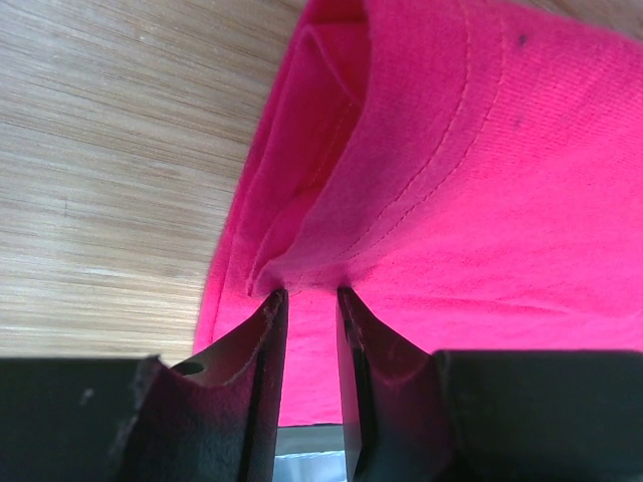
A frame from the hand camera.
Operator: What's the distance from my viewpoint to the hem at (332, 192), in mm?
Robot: Approximately 102 millimetres.
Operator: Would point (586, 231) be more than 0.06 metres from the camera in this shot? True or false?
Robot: True.
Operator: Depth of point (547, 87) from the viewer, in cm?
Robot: Approximately 8.2 centimetres.
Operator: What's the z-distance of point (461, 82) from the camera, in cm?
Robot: Approximately 7.9 centimetres.
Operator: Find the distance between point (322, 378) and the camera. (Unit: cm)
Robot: Approximately 23.9 centimetres.
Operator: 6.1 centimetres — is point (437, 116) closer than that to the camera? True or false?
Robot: False.
